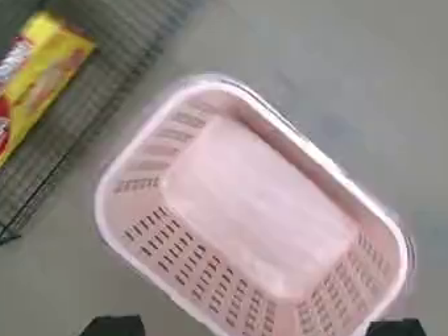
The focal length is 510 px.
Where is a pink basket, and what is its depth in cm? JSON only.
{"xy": [220, 203], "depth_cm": 64.0}
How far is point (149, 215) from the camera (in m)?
0.577
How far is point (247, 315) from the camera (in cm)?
55.7
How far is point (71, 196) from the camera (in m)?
0.638
